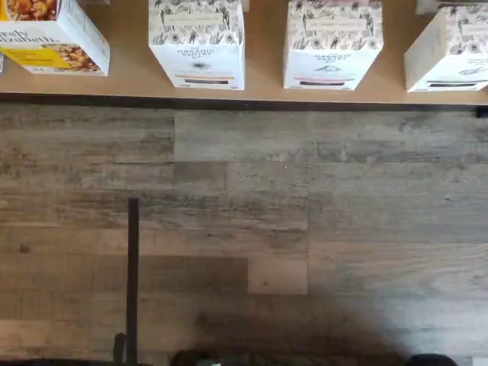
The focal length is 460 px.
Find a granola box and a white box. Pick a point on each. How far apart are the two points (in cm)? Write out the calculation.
Granola box: pixel (48, 36), depth ~ 62.7 cm
White box: pixel (195, 34), depth ~ 59.9 cm
Gap across the image ~ 20.2 cm
Depth gap = 62.7 - 59.9 = 2.8 cm
Straight-line distance = sqrt(gap across the image**2 + depth gap**2) = sqrt(20.2**2 + 2.8**2) = 20.4 cm
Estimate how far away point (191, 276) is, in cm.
82.3
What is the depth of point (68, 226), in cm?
83.8
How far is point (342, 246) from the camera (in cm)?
81.8
